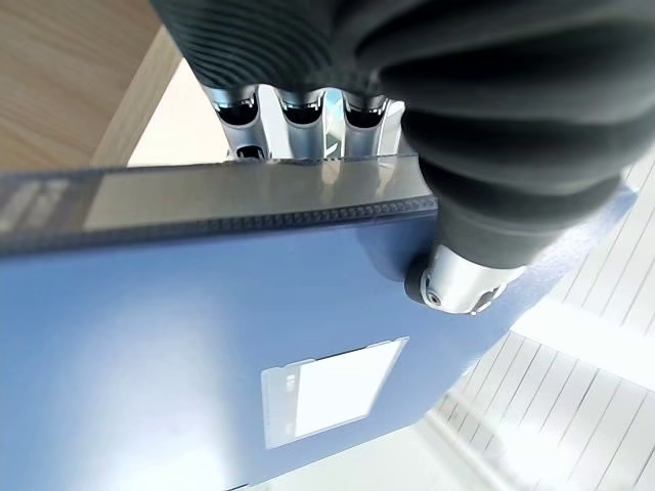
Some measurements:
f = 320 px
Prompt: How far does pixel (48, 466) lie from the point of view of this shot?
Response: Its depth is about 114 millimeters.

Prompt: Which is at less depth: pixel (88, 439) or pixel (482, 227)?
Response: That would be pixel (482, 227).

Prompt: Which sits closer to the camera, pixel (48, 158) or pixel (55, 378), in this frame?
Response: It looks like pixel (55, 378) is nearer.

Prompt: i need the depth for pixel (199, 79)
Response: Maybe 86 millimeters.

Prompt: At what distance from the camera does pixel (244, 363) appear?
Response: Pixel (244, 363) sits about 111 millimeters away.

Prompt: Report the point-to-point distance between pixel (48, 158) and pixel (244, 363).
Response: roughly 219 millimeters

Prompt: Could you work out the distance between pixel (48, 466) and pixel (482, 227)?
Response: 163 millimeters or so.

